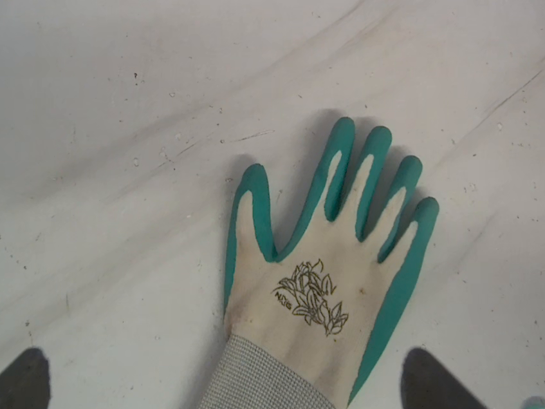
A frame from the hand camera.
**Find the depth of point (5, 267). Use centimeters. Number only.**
26.2

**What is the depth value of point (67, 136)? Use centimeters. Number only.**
28.2

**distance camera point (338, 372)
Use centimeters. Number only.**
27.6

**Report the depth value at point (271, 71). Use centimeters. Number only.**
31.8

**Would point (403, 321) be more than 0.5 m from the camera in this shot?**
Nope

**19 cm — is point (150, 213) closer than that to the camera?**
Nope

